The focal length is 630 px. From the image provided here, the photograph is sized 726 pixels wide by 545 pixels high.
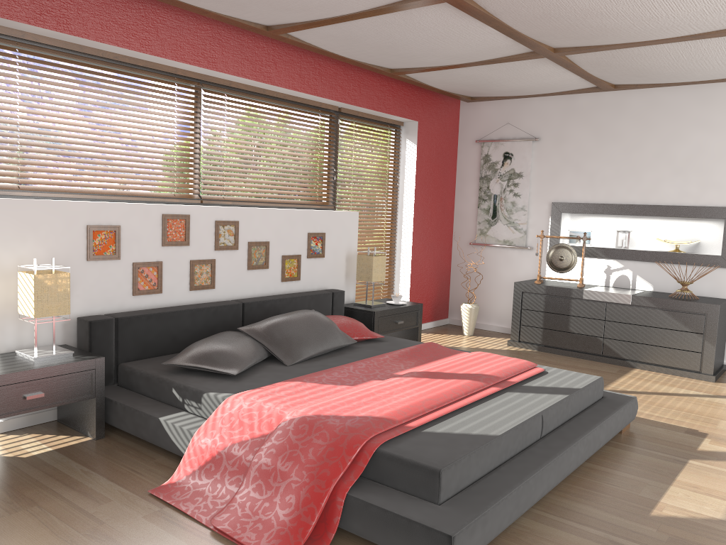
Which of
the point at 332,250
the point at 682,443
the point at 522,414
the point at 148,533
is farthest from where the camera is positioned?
the point at 332,250

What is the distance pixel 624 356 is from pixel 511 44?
9.06 feet

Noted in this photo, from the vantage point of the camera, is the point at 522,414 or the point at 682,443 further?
the point at 682,443

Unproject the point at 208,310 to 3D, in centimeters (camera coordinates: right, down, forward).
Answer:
(-98, 24, 399)

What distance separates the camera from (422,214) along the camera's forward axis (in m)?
6.38

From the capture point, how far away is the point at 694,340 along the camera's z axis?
16.3 ft

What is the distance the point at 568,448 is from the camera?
9.35ft

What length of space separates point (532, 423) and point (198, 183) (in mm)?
2778

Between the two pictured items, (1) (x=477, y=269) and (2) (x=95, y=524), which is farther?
(1) (x=477, y=269)

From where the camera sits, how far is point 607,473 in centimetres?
304

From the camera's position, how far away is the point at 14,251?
3217mm

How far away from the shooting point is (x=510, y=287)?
6517 mm

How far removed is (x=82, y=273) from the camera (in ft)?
11.5

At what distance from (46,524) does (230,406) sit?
84 centimetres

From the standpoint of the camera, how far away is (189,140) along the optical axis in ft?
14.1

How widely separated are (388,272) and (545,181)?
1.79 metres

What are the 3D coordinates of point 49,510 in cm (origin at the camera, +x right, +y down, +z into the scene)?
(-122, 93, 246)

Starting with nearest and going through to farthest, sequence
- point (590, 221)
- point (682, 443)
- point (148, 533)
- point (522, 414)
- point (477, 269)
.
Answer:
point (148, 533)
point (522, 414)
point (682, 443)
point (590, 221)
point (477, 269)

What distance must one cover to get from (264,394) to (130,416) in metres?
0.75

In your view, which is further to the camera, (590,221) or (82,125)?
(590,221)

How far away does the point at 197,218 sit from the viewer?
161 inches

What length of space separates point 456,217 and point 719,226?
2.51 metres

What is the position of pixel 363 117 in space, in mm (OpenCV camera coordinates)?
(3, -1433, 5814)
